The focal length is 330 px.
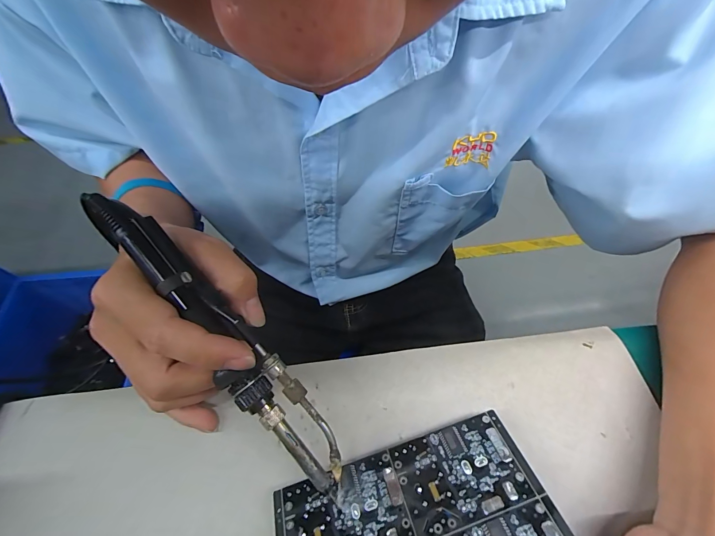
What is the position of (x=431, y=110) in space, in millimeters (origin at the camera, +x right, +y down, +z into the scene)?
(51, -109, 230)

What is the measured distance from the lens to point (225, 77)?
0.727ft

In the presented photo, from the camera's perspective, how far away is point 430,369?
0.24m

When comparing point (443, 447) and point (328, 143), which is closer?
point (443, 447)

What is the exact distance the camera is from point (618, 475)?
7.76 inches

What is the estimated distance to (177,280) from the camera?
182mm

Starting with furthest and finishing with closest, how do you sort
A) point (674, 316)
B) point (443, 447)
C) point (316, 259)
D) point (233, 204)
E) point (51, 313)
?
1. point (51, 313)
2. point (316, 259)
3. point (233, 204)
4. point (674, 316)
5. point (443, 447)

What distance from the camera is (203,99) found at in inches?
9.17

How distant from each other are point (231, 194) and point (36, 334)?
100.2cm

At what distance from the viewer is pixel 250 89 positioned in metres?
0.23

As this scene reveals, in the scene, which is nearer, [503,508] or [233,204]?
[503,508]

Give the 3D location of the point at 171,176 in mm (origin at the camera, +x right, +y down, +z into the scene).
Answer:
(-169, -83, 302)

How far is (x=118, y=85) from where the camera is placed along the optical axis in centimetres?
23.1

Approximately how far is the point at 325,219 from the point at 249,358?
19.6 cm

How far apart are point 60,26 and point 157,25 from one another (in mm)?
60

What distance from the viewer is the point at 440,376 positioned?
233 mm

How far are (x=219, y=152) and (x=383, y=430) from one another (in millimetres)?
248

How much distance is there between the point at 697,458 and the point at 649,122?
0.596ft

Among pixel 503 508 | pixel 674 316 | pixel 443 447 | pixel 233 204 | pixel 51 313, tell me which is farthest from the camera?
pixel 51 313

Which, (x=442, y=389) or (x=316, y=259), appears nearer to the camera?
(x=442, y=389)

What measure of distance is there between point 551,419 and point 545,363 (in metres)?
0.04

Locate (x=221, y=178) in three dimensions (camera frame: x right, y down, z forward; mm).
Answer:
(-123, -80, 299)

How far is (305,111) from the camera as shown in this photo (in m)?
0.23
